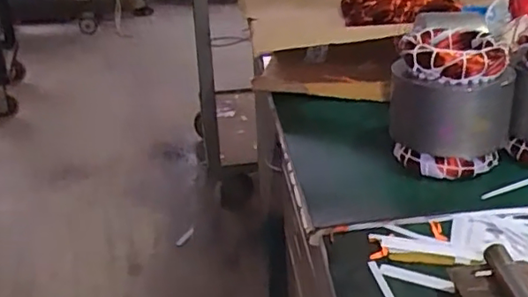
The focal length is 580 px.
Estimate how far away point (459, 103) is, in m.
0.706
